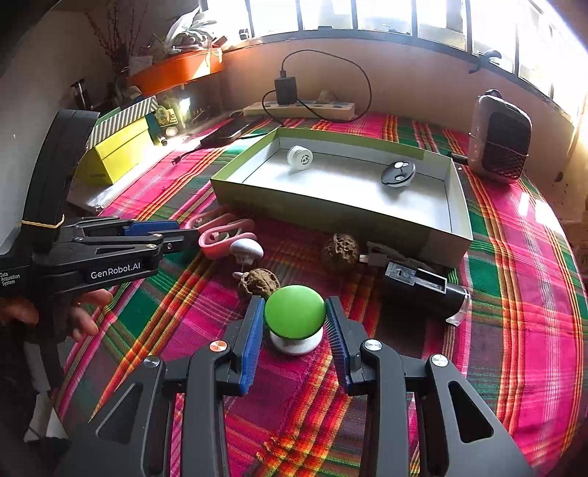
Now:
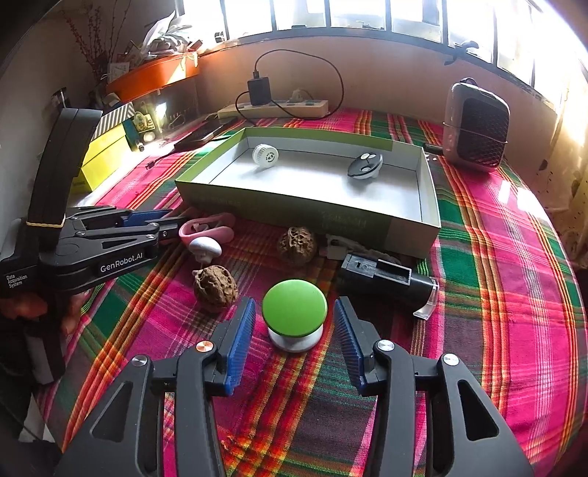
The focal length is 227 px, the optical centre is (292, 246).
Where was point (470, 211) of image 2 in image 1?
[493, 222]
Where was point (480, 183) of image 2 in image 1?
[502, 195]
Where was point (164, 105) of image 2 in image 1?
[188, 100]
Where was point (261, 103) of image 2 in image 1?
[288, 102]
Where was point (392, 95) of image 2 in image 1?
[417, 101]
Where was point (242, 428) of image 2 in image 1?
[286, 429]
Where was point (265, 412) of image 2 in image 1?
[309, 413]
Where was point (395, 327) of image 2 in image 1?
[428, 332]
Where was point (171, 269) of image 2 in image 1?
[207, 270]
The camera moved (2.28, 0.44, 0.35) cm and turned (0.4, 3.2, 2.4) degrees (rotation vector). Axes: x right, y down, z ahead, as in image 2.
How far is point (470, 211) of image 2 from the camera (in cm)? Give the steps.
In image 1: (493, 222)
Lens distortion: too large to triangulate
Depth: about 19.1 cm
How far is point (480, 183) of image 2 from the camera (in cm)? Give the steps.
In image 1: (502, 195)
Lens distortion: too large to triangulate
Depth: about 23.1 cm
